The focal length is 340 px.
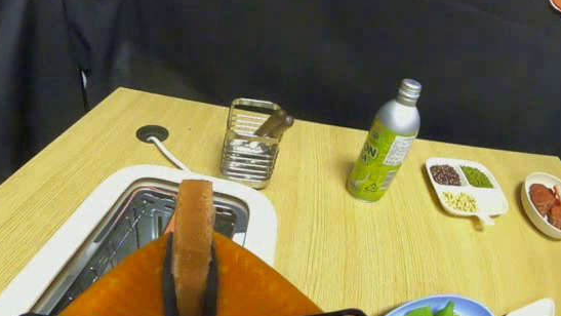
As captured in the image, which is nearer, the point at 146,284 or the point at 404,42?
the point at 146,284

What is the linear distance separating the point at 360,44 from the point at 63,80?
71.7 centimetres

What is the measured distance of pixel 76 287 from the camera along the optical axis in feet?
0.47

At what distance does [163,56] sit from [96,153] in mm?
404

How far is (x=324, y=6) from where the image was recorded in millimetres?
600

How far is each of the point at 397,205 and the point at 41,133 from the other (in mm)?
810

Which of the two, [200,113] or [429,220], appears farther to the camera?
[200,113]

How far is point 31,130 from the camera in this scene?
0.65 metres

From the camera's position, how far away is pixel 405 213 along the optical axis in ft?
1.56

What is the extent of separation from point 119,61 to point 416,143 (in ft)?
2.48

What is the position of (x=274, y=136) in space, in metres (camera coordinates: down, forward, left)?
(-0.028, 0.403, 0.007)

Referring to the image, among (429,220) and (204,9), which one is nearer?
(429,220)

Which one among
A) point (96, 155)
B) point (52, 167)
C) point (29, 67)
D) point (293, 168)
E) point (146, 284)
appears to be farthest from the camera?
point (29, 67)

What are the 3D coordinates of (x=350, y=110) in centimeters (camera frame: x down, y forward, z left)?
(-11.4, 73.4, -15.8)

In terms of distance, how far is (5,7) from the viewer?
17.69 inches

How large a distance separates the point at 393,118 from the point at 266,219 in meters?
0.27

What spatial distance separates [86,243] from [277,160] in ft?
1.27

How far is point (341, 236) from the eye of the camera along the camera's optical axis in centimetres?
42.2

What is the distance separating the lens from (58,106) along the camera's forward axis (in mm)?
715

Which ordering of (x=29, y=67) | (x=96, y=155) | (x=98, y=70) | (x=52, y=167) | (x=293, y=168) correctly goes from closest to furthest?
(x=52, y=167) < (x=96, y=155) < (x=293, y=168) < (x=29, y=67) < (x=98, y=70)

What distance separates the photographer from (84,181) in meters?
0.39

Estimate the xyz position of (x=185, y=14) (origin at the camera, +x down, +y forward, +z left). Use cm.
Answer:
(-36.0, 65.4, 20.0)

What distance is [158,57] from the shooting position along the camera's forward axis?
0.74m
